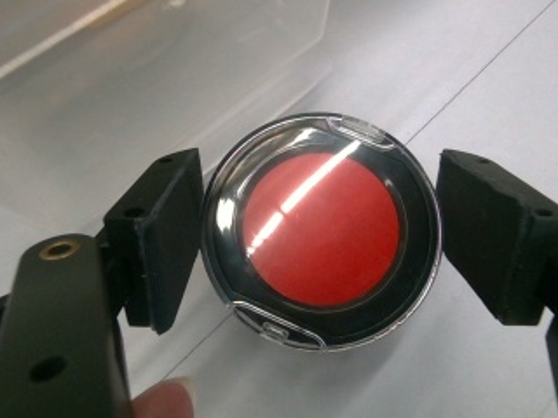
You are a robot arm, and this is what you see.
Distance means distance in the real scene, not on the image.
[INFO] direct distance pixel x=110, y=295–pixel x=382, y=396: 9.2 centimetres
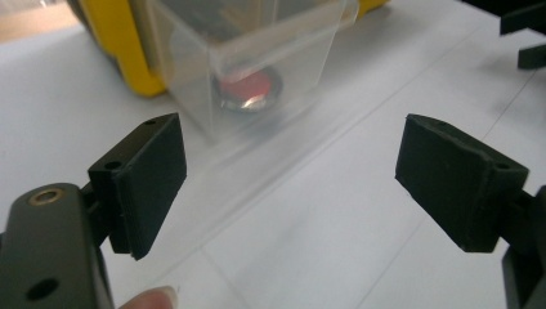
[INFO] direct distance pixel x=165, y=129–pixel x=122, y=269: 12.3 centimetres
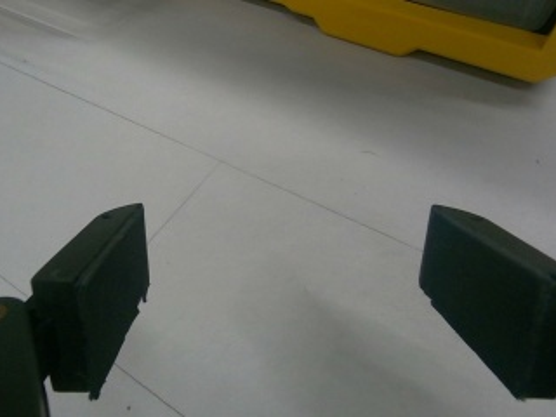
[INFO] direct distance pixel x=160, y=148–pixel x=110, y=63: 8.3 centimetres
